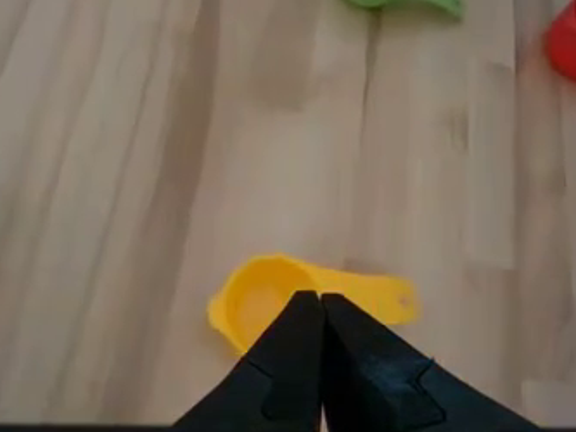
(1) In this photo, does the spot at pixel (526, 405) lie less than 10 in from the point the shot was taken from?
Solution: No
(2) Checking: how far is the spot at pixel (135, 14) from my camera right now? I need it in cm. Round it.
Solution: The depth of the spot at pixel (135, 14) is 42 cm.
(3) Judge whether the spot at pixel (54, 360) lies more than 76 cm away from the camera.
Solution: No
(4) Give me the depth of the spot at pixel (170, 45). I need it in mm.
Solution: The camera sees the spot at pixel (170, 45) at a depth of 415 mm.
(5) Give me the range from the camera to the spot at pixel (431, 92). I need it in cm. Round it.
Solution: In this image, the depth of the spot at pixel (431, 92) is roughly 47 cm.
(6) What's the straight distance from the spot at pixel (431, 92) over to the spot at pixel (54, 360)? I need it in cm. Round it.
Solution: The distance of the spot at pixel (431, 92) from the spot at pixel (54, 360) is about 35 cm.
